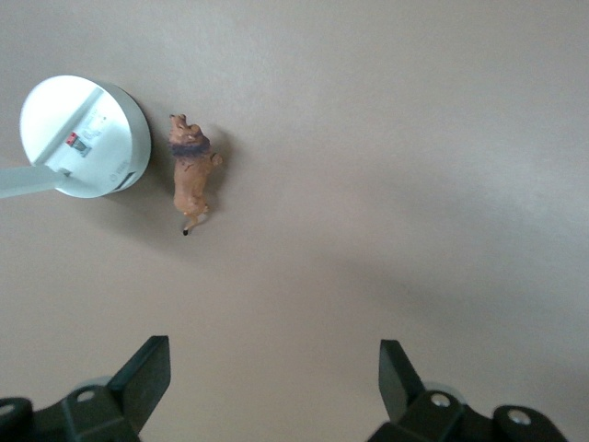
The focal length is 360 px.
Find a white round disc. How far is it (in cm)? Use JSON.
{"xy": [85, 137], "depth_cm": 35.4}
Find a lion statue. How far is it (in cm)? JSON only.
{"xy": [190, 173], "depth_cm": 31.9}
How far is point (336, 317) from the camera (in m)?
0.40
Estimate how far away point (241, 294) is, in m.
0.41
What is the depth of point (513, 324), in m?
0.38
